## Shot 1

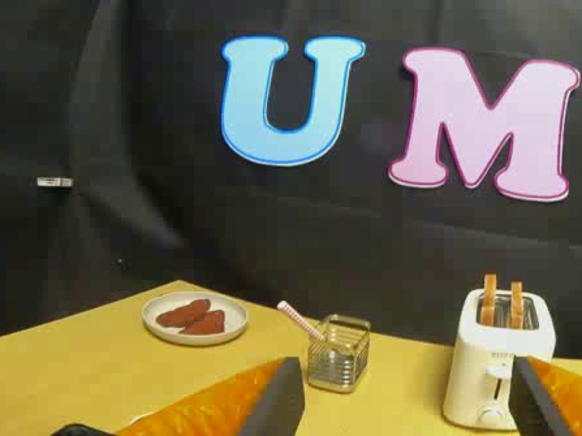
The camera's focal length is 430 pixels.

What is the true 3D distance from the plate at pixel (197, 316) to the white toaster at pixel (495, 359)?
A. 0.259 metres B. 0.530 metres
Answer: B.
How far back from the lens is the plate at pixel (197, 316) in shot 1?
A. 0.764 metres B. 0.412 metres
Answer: A.
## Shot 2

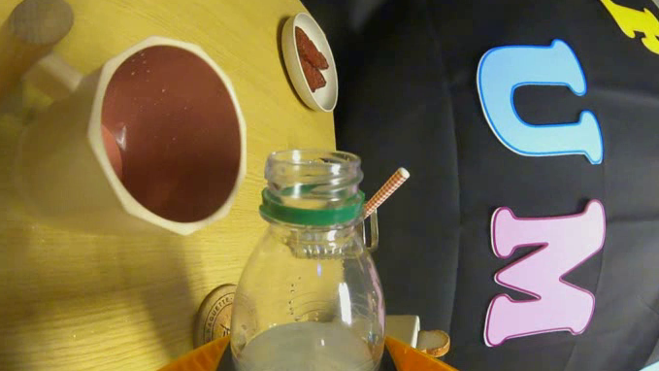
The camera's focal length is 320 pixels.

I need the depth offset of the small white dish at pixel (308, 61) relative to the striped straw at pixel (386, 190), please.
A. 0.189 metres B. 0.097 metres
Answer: A.
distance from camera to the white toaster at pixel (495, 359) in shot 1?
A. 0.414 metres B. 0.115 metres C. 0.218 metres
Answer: A.
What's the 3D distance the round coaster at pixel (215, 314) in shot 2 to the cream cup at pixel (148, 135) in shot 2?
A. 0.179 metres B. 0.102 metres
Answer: A.
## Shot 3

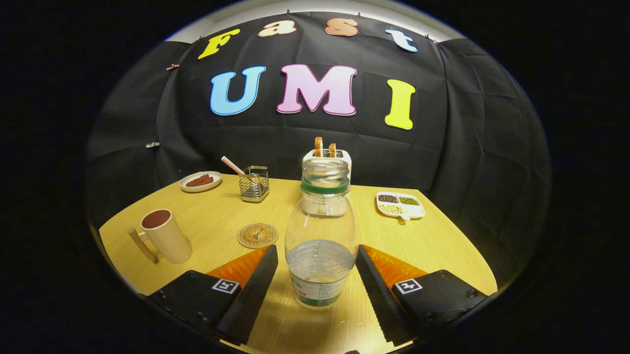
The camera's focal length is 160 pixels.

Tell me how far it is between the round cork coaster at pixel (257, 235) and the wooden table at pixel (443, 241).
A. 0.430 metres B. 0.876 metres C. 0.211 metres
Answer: A.
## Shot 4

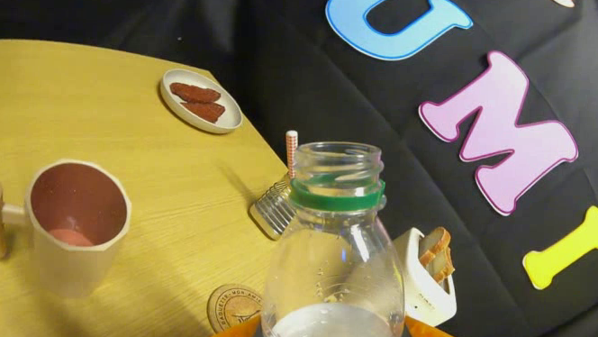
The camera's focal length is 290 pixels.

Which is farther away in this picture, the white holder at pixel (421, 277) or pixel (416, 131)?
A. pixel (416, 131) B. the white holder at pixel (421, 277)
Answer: A.
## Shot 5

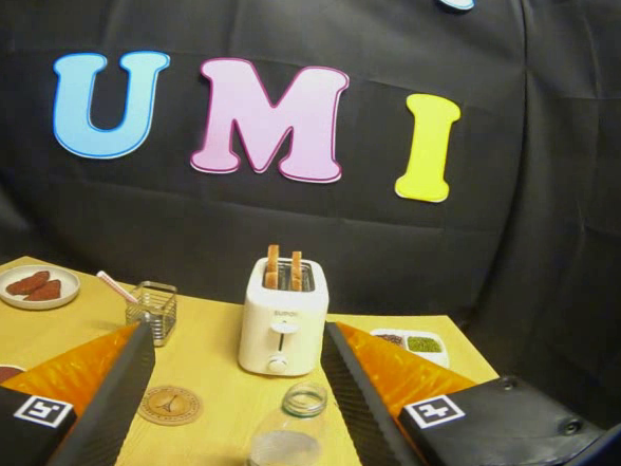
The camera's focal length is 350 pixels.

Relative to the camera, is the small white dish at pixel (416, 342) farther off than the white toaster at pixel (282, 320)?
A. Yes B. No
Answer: A.
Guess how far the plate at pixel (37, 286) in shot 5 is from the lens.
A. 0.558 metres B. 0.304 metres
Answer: A.
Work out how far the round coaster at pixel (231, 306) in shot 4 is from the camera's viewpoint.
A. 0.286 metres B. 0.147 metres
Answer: A.
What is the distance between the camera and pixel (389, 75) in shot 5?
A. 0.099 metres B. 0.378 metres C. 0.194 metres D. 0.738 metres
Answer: D.
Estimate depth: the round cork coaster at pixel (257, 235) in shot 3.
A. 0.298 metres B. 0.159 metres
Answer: A.
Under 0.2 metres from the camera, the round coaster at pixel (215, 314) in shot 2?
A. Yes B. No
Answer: B.
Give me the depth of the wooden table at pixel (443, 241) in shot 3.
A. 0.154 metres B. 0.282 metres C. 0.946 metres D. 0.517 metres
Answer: B.
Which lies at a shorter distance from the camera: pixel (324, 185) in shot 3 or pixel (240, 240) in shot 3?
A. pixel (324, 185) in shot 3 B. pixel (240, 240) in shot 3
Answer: A.
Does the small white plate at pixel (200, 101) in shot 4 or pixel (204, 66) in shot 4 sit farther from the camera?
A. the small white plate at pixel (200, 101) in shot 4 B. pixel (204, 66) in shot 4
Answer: B.
